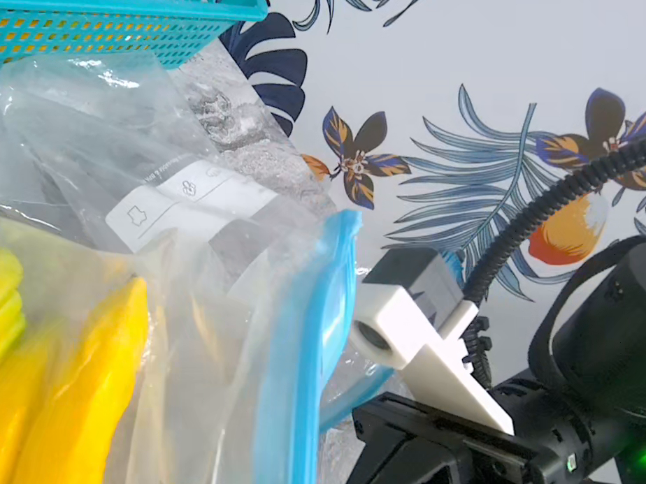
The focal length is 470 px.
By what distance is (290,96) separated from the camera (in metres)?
0.692

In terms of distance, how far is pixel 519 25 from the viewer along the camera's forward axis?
22.76 inches

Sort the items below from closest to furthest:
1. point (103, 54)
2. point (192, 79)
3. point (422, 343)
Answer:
point (422, 343), point (103, 54), point (192, 79)

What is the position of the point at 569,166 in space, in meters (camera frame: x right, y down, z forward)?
(0.262, -0.074, 0.609)

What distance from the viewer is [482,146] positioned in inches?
24.89

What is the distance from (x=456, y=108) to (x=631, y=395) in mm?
428

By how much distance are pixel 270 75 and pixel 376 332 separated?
54.1 centimetres

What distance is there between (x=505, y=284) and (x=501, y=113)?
204 millimetres

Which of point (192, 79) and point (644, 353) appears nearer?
point (644, 353)

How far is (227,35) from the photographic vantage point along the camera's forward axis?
27.19 inches

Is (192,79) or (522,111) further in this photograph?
(522,111)

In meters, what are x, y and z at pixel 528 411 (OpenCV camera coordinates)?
(0.101, 0.082, 0.263)

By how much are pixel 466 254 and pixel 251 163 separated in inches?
12.67

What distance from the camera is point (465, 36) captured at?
597 millimetres

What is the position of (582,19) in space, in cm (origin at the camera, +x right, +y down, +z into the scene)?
(24.5, -20.3, 56.0)

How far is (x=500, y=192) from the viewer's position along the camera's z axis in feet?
2.107

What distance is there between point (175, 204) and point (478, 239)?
48.1 centimetres

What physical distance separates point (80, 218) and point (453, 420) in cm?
23.4

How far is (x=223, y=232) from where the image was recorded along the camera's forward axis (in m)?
0.294

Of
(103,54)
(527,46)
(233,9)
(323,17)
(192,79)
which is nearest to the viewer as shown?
(103,54)

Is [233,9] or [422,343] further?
[233,9]

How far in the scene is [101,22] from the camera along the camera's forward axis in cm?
31.2

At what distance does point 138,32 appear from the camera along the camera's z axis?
35.5cm
